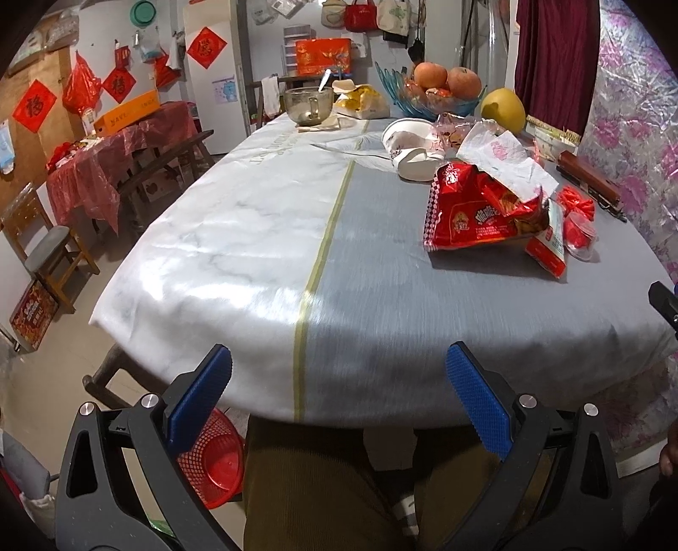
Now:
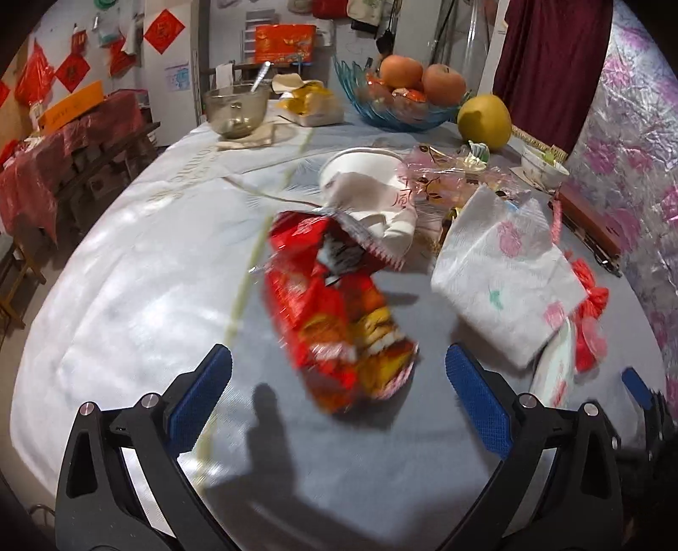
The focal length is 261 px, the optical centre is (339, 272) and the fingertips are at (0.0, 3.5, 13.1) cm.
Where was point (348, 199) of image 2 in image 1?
[402, 146]
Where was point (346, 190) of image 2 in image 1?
[400, 141]
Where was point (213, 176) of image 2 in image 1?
[302, 144]
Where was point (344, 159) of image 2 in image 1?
[398, 124]
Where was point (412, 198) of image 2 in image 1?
[441, 145]
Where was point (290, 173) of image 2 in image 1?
[359, 142]
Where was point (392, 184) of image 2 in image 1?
[428, 138]
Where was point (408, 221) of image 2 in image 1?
[440, 154]
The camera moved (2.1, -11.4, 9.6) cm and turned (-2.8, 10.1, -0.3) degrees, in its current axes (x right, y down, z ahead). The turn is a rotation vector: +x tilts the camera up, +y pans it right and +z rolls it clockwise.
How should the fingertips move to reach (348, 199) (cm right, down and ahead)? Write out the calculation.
Same point in image 1: (402, 146)
Lens distortion: too large to triangulate
Estimated depth ≈ 19.0 cm
Right of the camera = (x − centre x) × depth ÷ focal length = (348 − 339) × 19.0 ÷ 261 = 0.7 cm
Down from the camera = (y − centre y) × depth ÷ focal length = (199 − 272) × 19.0 ÷ 261 = -5.3 cm
From the fingertips = (right, down, depth) − fingertips = (0.7, -5.3, 19.0) − (0.0, 3.5, 13.1) = (0.7, -8.8, 5.9) cm
If I closed now, would that point be between the fingertips? no
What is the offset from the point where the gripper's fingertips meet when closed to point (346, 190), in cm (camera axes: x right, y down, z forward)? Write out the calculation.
Same point in image 1: (400, 141)
Lens distortion: too large to triangulate
Estimated depth ≈ 19.0 cm
Right of the camera = (x − centre x) × depth ÷ focal length = (346 − 339) × 19.0 ÷ 261 = 0.5 cm
Down from the camera = (y − centre y) × depth ÷ focal length = (190 − 272) × 19.0 ÷ 261 = -6.0 cm
From the fingertips = (right, down, depth) − fingertips = (0.5, -6.0, 19.0) − (0.0, 3.5, 13.1) = (0.5, -9.5, 5.9) cm
If I closed now, would that point be between the fingertips? no
